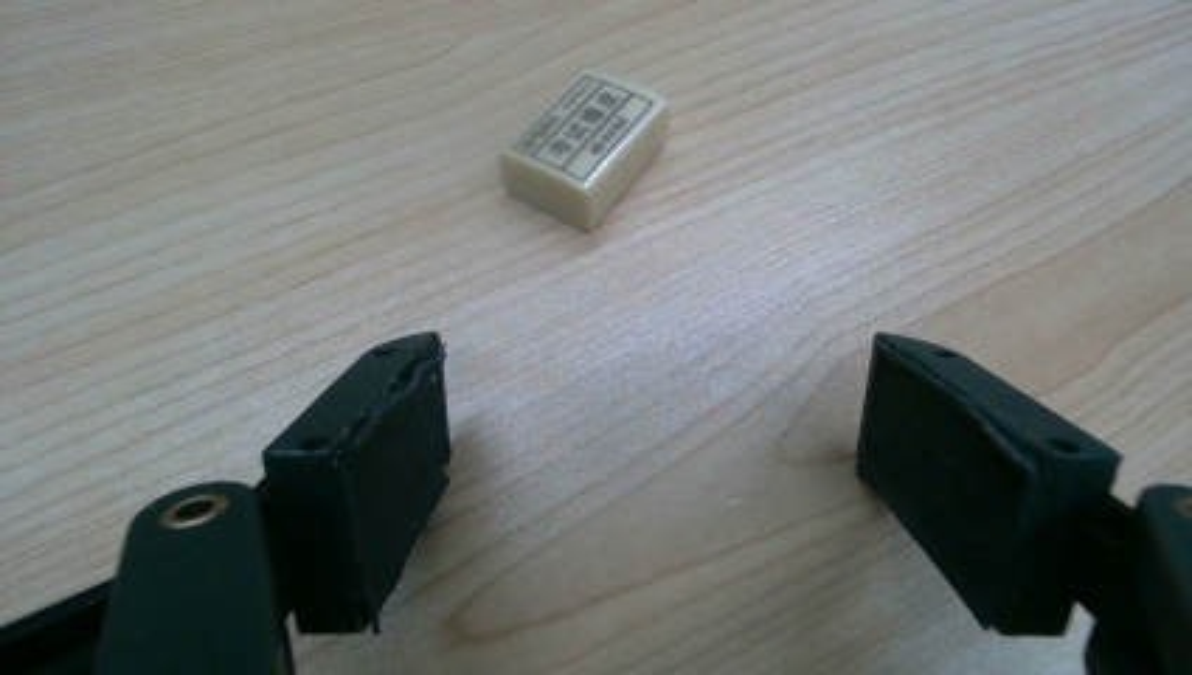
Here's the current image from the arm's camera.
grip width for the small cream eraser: 1 inch
